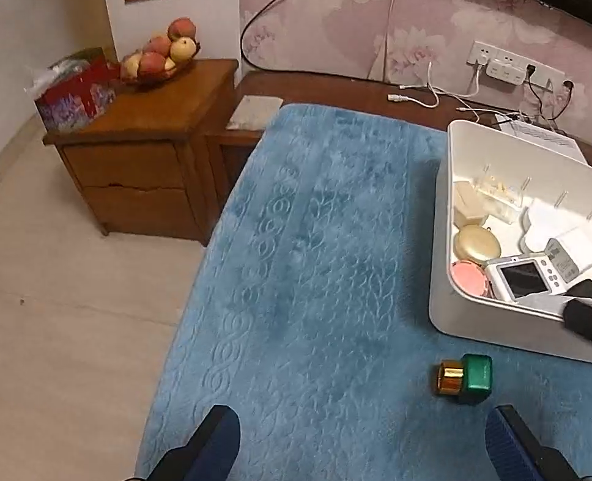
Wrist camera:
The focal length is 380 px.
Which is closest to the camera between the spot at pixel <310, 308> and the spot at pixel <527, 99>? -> I'd say the spot at pixel <310, 308>.
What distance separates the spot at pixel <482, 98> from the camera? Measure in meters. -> 1.080 m, roughly.
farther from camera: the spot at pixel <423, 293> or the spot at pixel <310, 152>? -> That's the spot at pixel <310, 152>.
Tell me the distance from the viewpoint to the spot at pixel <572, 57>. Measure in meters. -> Somewhere near 0.854 m.
